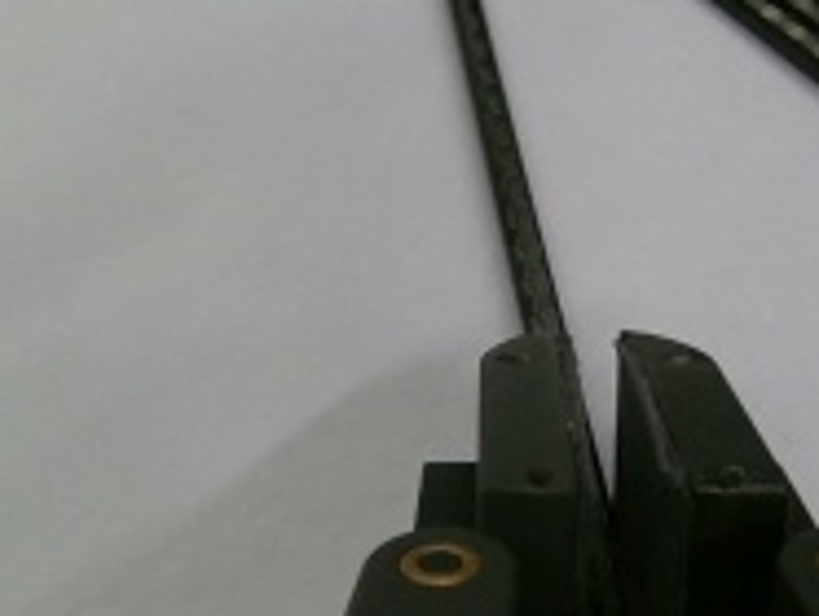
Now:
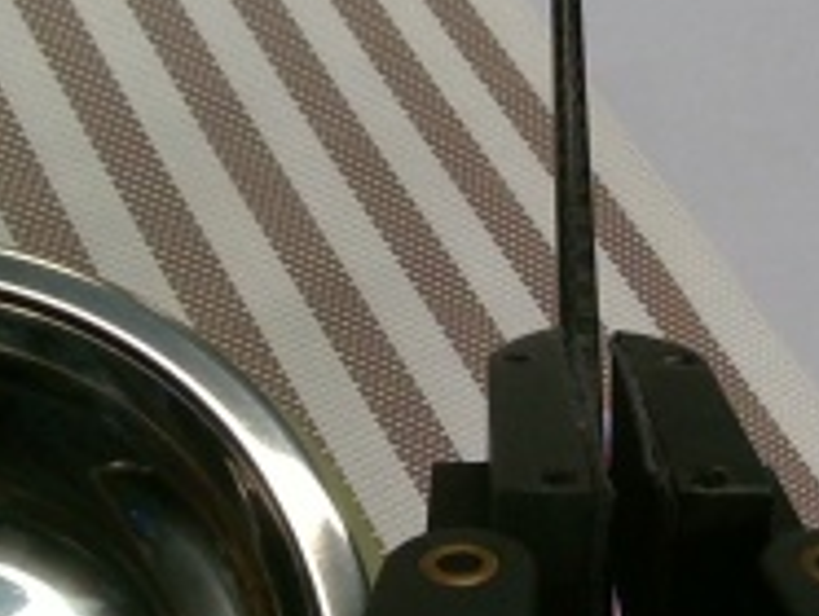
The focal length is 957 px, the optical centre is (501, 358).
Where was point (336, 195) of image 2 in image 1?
out of view
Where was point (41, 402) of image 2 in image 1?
out of view
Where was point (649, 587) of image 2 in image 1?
on the gripper
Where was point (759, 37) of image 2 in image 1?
out of view
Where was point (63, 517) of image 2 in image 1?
out of view
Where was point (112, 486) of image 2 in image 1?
out of view
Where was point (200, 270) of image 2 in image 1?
out of view
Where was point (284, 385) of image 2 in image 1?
out of view
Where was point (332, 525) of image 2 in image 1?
out of view
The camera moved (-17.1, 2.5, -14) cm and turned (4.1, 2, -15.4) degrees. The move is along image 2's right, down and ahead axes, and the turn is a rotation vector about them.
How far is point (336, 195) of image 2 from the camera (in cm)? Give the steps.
Same point in image 1: out of view, so can't triangulate
Depth by eye ≈ 21.2 cm
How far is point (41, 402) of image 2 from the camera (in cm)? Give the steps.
Same point in image 1: out of view, so can't triangulate
Depth by eye ≈ 14.4 cm
